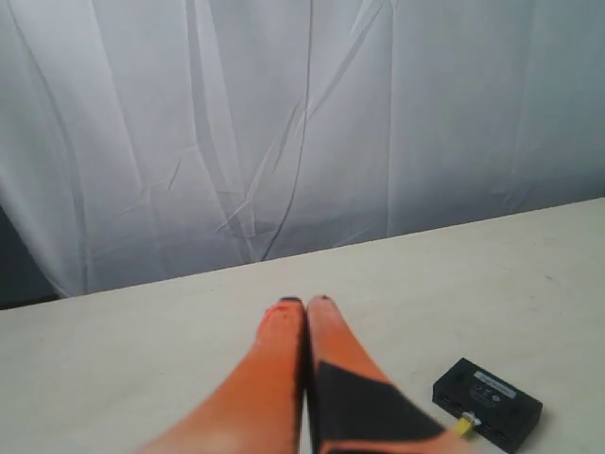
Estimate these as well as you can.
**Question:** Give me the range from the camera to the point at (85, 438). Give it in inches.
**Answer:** 18.2 in.

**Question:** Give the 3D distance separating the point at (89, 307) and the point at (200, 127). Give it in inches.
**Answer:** 11.9 in.

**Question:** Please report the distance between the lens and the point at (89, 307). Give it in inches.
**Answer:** 25.5 in.

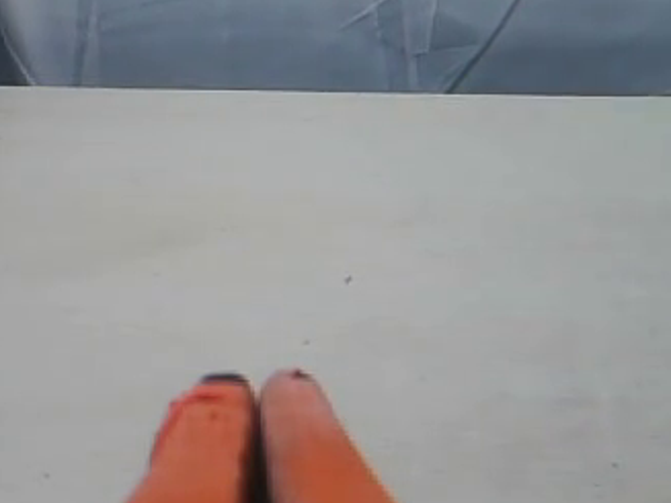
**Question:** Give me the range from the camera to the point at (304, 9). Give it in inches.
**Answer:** 30.6 in.

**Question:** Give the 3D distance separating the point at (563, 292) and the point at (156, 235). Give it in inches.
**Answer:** 8.4 in.

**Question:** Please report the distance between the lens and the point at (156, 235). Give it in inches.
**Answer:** 21.5 in.

